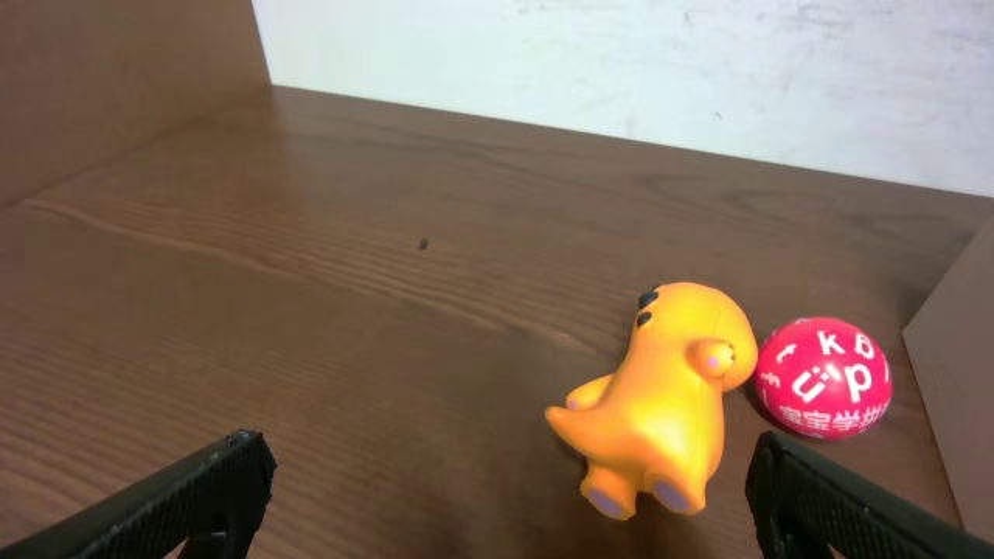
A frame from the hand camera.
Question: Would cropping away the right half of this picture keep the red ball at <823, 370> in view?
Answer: no

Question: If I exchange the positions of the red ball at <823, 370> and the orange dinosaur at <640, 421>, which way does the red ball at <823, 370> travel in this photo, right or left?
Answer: left

